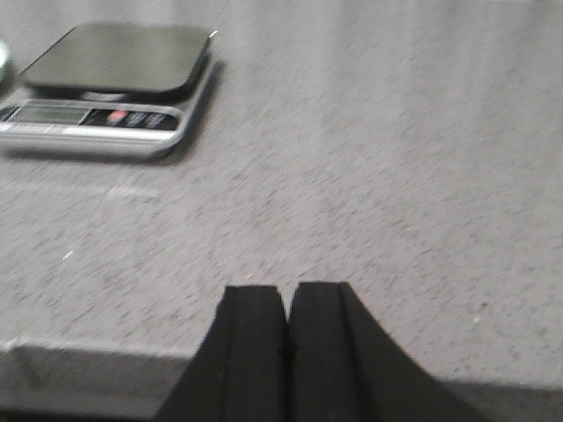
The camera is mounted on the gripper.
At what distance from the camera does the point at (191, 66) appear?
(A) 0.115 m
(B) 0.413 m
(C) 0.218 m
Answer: (B) 0.413 m
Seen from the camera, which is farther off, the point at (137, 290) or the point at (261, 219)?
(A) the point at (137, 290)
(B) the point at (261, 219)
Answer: (B) the point at (261, 219)
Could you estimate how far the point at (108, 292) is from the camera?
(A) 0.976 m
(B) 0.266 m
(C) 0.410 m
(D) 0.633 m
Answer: (B) 0.266 m
